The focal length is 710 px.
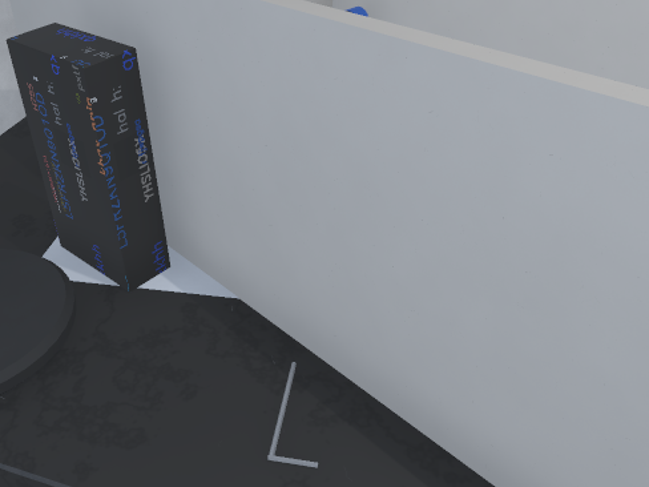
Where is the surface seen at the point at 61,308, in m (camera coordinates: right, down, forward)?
(-0.181, 0.045, 0.470)

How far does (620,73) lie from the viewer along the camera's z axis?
66.2 cm

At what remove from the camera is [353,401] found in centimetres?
43.2

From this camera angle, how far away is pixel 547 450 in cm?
34.7

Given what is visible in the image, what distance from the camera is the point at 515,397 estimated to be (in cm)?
34.7

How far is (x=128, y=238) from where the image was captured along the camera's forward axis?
1.610 ft

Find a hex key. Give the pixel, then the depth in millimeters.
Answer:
[279,425], 412 millimeters

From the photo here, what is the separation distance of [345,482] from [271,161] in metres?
0.181

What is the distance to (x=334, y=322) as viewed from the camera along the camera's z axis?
432mm

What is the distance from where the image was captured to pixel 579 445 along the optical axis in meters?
0.331

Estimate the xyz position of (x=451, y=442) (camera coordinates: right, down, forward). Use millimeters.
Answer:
(67, 107, 398)

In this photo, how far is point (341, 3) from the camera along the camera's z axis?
2.805 ft

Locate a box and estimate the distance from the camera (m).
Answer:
[93,149], 0.448 m
